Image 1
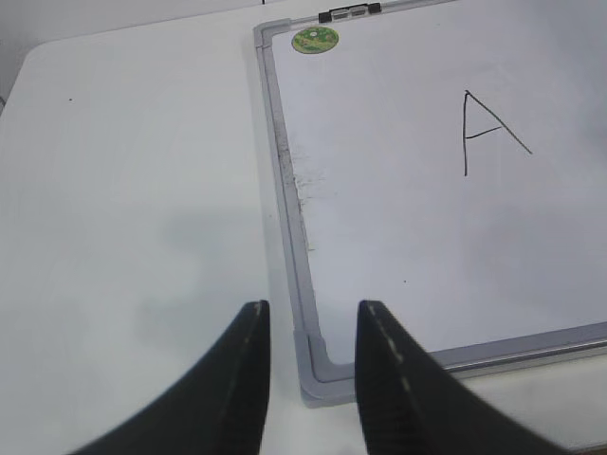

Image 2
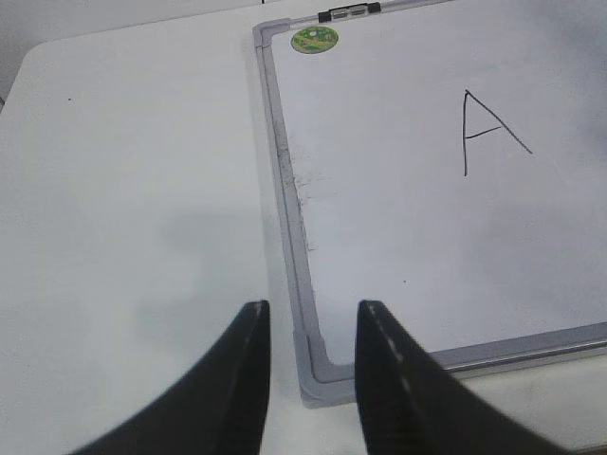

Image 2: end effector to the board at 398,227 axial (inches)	9.4
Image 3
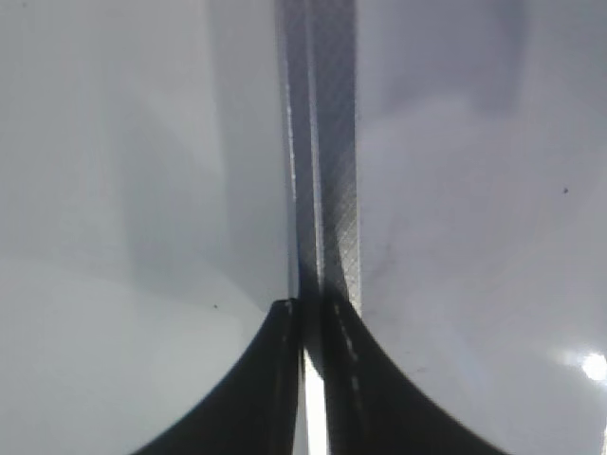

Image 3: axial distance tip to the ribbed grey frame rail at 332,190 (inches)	0.5
